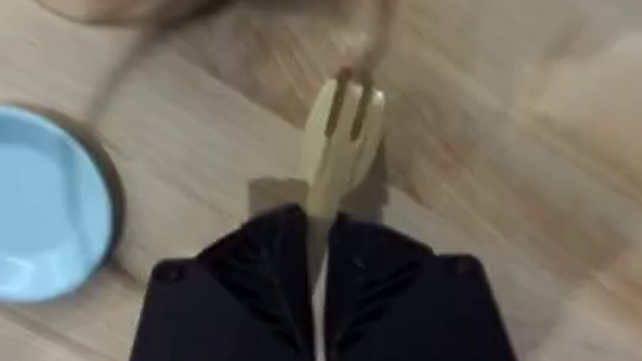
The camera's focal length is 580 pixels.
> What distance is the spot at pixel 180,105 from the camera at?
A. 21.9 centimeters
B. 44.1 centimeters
A. 21.9 centimeters
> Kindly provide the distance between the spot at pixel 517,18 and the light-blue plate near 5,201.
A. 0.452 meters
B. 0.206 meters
B. 0.206 meters
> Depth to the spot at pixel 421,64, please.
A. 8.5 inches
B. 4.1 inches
A. 8.5 inches
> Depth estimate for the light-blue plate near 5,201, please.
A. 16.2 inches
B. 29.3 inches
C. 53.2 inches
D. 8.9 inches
D. 8.9 inches
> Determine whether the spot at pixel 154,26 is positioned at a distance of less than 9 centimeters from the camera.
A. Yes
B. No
B. No
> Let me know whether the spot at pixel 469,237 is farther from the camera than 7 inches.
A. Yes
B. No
A. Yes
